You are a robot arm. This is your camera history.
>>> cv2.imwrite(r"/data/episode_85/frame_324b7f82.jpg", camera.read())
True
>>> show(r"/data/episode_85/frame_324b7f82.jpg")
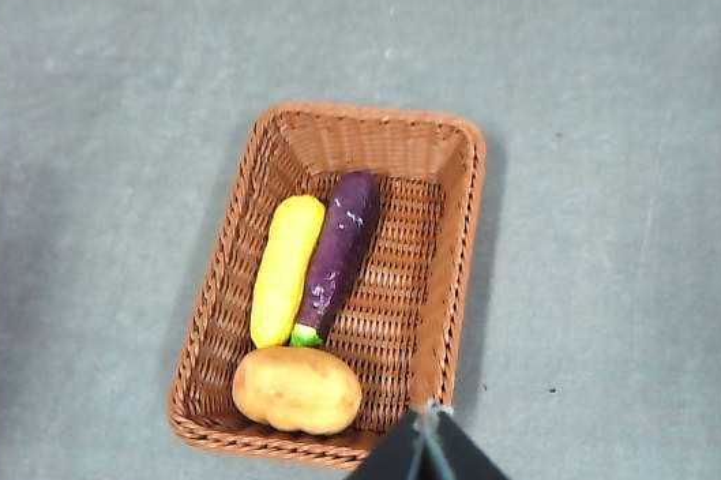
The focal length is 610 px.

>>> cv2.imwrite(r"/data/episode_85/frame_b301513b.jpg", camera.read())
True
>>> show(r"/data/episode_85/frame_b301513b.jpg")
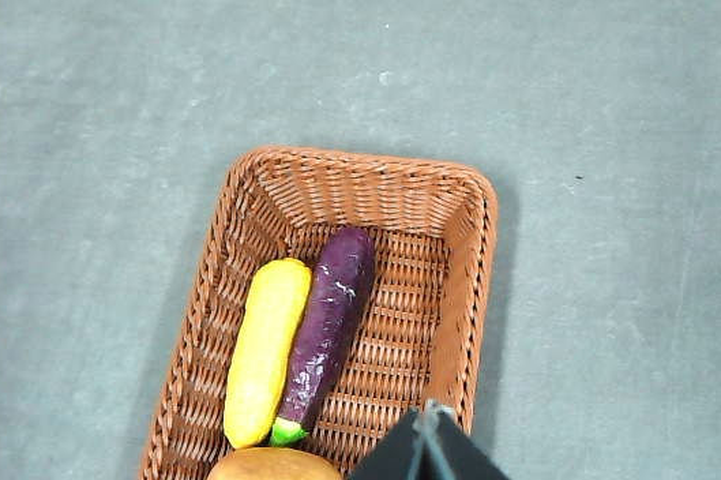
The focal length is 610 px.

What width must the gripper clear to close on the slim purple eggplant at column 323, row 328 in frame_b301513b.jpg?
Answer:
3.6 centimetres
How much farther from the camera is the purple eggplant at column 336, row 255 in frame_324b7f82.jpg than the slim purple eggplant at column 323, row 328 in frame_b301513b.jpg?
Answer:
6.9 centimetres
